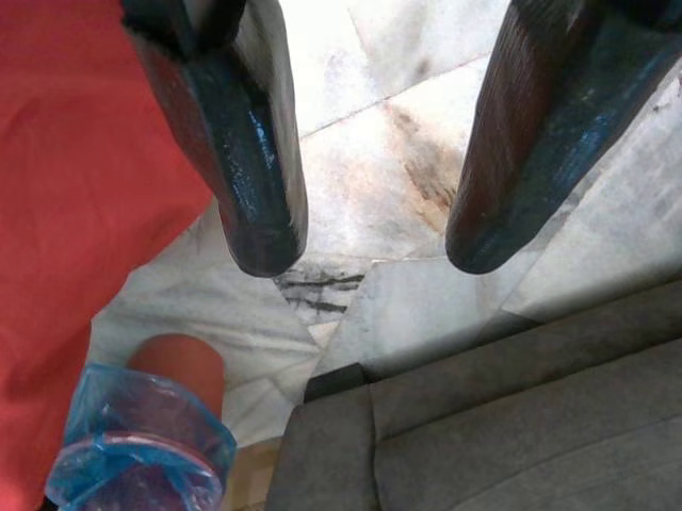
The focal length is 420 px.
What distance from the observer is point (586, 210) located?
0.76 meters

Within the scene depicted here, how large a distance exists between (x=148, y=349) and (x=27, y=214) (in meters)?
0.58

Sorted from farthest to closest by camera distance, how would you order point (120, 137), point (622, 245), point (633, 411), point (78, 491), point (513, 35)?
point (622, 245) > point (78, 491) > point (633, 411) > point (120, 137) > point (513, 35)

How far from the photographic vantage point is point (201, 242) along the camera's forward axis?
664mm

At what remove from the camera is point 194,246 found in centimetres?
66.6

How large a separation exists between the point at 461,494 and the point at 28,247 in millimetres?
569

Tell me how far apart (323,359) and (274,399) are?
0.17 metres

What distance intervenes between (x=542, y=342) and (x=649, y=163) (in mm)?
357

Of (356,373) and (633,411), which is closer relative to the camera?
(633,411)

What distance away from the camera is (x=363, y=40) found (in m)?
0.59

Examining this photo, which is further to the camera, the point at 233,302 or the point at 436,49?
the point at 233,302

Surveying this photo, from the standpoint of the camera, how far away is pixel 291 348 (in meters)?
0.89

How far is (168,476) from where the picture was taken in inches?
30.25

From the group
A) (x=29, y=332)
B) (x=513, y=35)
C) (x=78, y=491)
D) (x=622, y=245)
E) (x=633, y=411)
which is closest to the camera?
(x=513, y=35)

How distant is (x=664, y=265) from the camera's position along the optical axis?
0.83 m

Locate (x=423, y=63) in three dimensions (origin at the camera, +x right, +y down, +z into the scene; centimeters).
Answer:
(11.6, -28.3, 60.7)

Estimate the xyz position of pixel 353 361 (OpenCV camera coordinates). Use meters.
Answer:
(0.022, 0.223, 0.919)

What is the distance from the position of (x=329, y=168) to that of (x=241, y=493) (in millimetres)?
763

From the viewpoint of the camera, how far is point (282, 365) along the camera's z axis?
918 mm

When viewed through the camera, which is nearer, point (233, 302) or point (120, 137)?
point (120, 137)

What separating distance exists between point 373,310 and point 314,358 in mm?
176

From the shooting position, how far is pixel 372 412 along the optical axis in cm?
77.8

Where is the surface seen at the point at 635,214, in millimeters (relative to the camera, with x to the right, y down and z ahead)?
(539, -82, 769)
